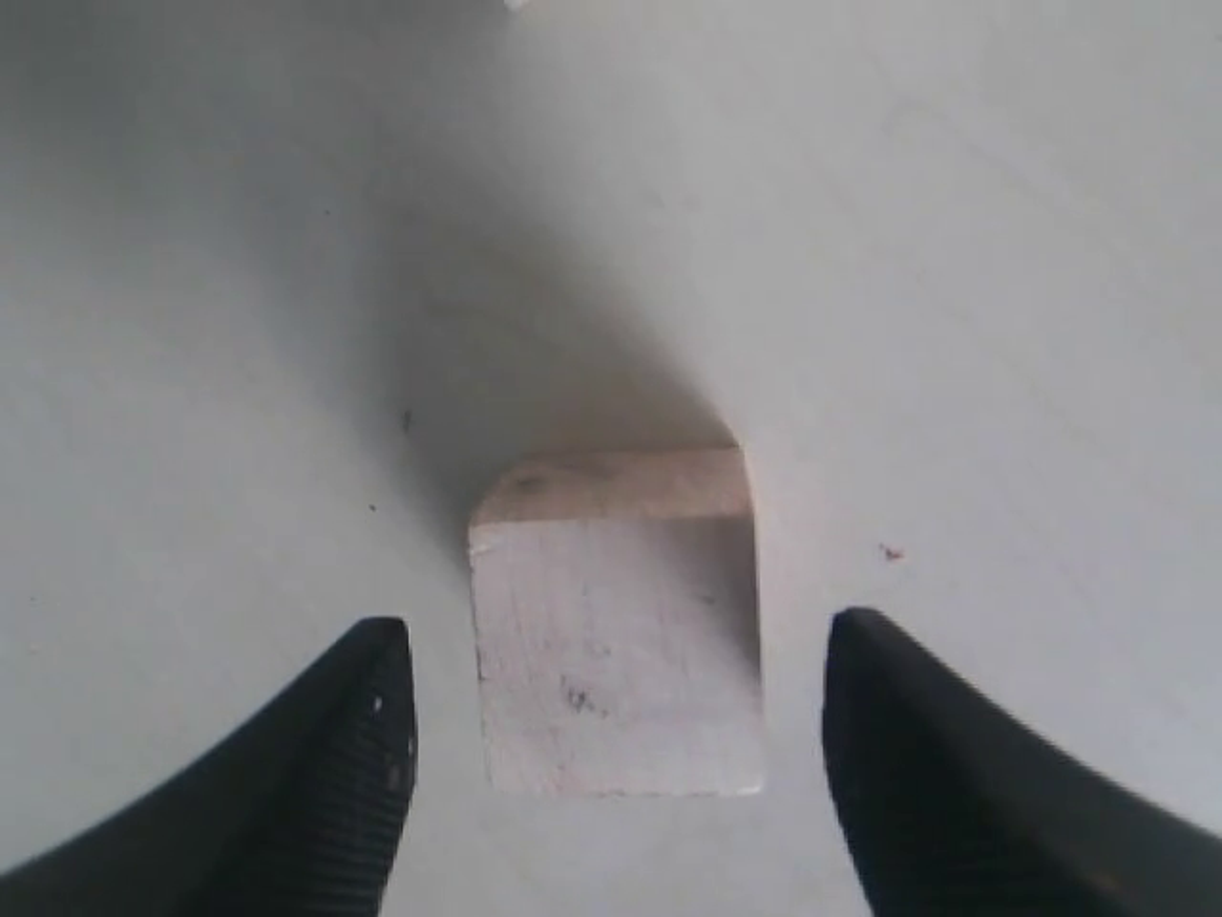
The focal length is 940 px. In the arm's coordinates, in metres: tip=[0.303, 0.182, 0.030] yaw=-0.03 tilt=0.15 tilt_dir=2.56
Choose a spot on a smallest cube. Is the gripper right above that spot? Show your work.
Smallest cube: pixel (623, 642)
Going straight down, the gripper lands at: (625, 657)
Error right in the picture ≈ -0.001 m
Error up in the picture ≈ 0.002 m
Picture right, in the arm's axes = (cos(yaw), sin(yaw)) = (cos(-0.03), sin(-0.03)) = (1.000, -0.030)
Picture up, in the arm's axes = (-sin(yaw), cos(yaw)) = (0.030, 1.000)
Move = error right * picture right + error up * picture up = -0.001 * (1.000, -0.030) + 0.002 * (0.030, 1.000) = (-0.001, 0.002) m
New position = tip + move = (0.303, 0.182) + (-0.001, 0.002) = (0.302, 0.184) m
Length of the move = sqrt((-0.001)^2 + 0.002^2) = 0.002 m
Lined up (within 0.02 m)? 0.002 < 0.02, so yes
